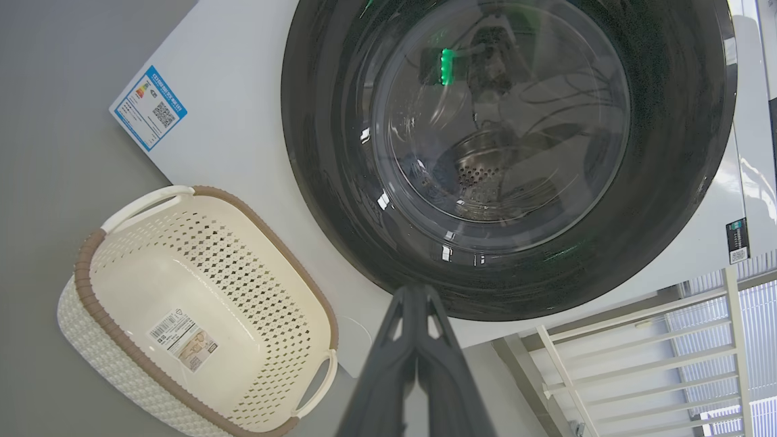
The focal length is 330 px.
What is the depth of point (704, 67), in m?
0.281
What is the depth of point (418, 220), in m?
0.441
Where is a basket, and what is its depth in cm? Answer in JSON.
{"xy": [198, 318], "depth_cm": 44.3}
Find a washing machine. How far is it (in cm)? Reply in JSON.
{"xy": [535, 154], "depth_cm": 39.2}
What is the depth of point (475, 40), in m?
0.341
